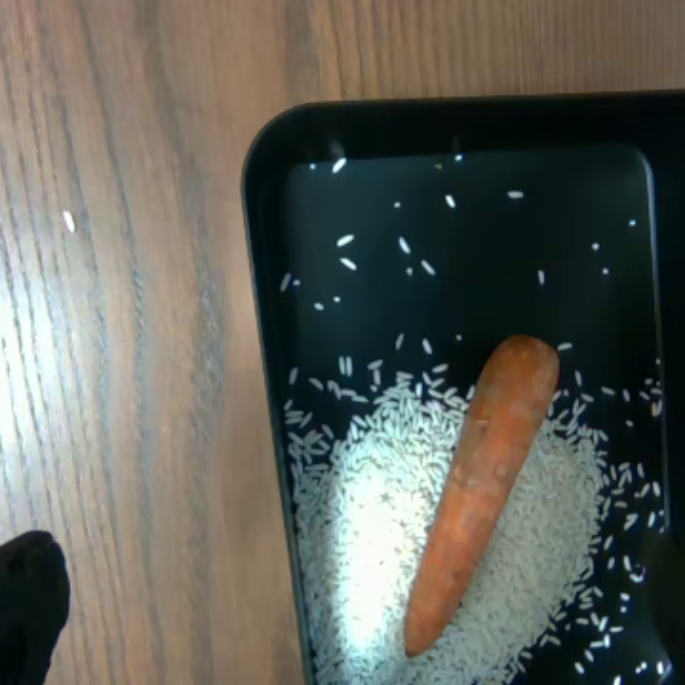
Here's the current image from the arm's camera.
Estimate how much forward motion is left before the fingertips draw level with the black tray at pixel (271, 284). [inches]
Answer: ~5.5 inches
Along the gripper's forward direction, how far do the fingertips have left to the orange carrot, in inches?
Answer: ~4.3 inches
The orange carrot on the left side of the tool? (Y/N)
Answer: N
Estimate how far the black tray sits to the left or right of the gripper tips. [inches]
Answer: 1.1 inches left
